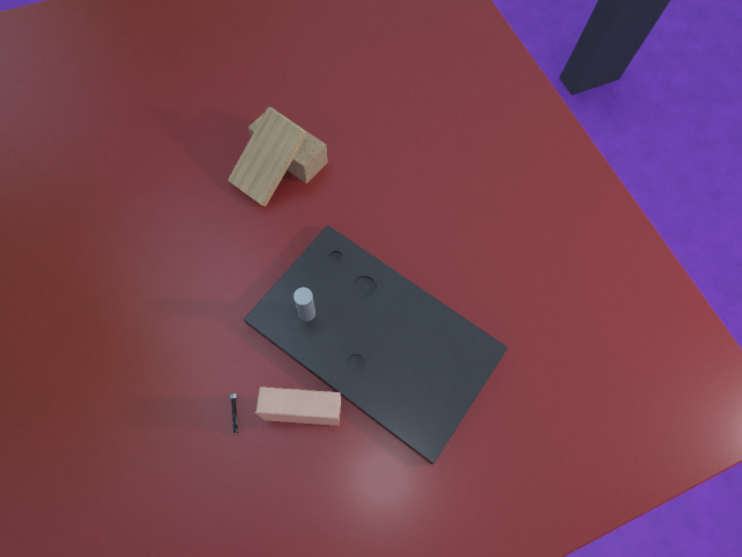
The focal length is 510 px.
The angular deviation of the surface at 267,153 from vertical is 57 deg.
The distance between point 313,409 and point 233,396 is 0.08 meters.
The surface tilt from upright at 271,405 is 90 deg.
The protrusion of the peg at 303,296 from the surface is 0.04 meters.
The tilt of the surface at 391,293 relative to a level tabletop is 0 deg.
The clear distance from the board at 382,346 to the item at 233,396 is 0.05 meters.
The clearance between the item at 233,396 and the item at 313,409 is 0.02 meters.
